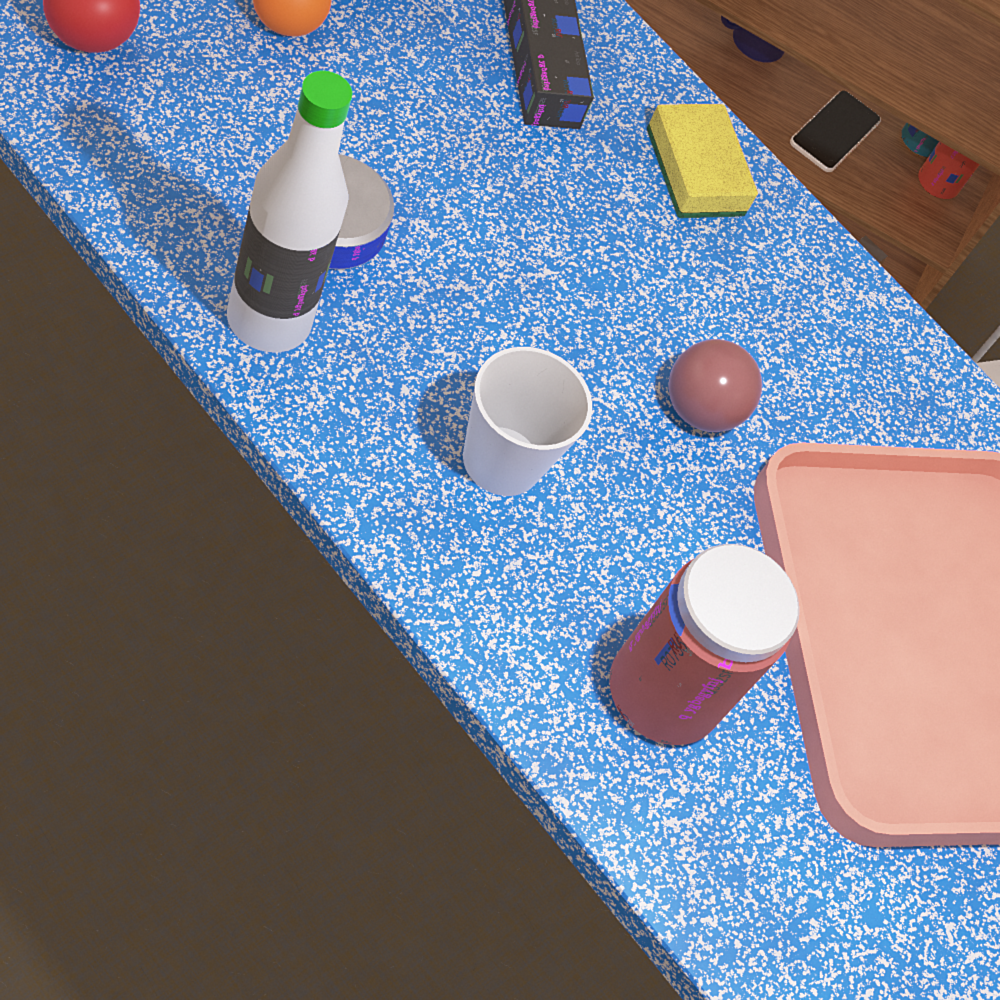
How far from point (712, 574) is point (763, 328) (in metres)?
0.35

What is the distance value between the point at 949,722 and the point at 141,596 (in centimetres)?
119.6

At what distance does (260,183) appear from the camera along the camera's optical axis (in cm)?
110.0

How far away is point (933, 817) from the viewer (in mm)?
1162

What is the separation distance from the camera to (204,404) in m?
1.21

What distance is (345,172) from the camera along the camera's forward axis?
1.27 metres

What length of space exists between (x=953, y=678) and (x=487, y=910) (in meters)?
0.96

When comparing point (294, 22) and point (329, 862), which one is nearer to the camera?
point (294, 22)

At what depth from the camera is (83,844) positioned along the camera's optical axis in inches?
77.49

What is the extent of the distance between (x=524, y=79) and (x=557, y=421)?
337mm

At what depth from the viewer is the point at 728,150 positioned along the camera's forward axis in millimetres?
1387

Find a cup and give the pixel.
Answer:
(527,413)

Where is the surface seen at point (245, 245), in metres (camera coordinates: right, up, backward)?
(-0.166, 0.166, -1.145)

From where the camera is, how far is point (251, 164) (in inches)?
50.90

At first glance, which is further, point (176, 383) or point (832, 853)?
point (176, 383)

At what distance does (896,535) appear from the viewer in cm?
127.2

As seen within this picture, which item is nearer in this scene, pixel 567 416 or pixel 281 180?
pixel 281 180

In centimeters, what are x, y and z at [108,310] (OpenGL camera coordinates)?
(-52.0, 25.2, -233.2)

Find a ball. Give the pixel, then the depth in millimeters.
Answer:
[715,385], 1226 millimeters
